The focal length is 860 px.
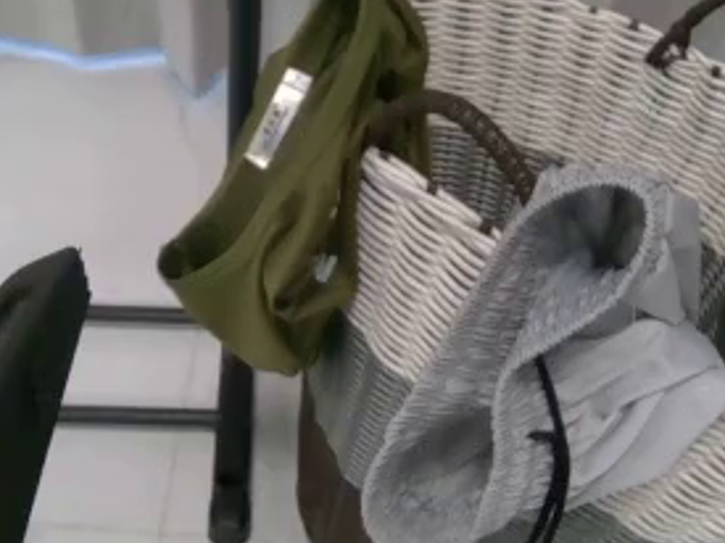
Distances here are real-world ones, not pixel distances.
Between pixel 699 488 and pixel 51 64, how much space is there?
1150mm

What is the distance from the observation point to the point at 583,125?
0.74m

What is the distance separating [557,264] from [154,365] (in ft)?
2.09

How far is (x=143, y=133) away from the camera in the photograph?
1209mm

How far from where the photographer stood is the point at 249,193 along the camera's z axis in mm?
511

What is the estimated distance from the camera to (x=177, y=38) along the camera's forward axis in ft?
4.16

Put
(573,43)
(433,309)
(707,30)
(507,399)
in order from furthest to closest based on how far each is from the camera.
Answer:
(707,30) > (573,43) > (433,309) > (507,399)

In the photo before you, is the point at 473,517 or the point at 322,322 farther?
the point at 322,322

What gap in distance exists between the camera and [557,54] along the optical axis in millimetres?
721

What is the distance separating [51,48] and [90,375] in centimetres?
64.8

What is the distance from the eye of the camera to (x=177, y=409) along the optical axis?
88.4 centimetres

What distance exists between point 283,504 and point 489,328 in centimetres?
50.3

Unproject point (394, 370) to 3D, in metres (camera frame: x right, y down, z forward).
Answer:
(0.020, 0.063, 0.547)

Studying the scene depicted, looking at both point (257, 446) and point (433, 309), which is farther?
point (257, 446)

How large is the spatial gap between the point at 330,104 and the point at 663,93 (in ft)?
1.06

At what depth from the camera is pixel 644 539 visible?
0.52 metres

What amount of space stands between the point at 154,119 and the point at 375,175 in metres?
0.83

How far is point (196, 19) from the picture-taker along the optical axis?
122.5 centimetres

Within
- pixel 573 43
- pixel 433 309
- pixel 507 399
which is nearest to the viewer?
pixel 507 399

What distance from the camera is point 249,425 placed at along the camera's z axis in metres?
0.86

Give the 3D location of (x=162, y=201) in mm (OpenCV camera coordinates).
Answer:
(-262, -91, 1116)

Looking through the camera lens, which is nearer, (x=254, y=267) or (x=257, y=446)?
(x=254, y=267)

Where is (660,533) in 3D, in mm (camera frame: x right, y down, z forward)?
(177, 157, 507)
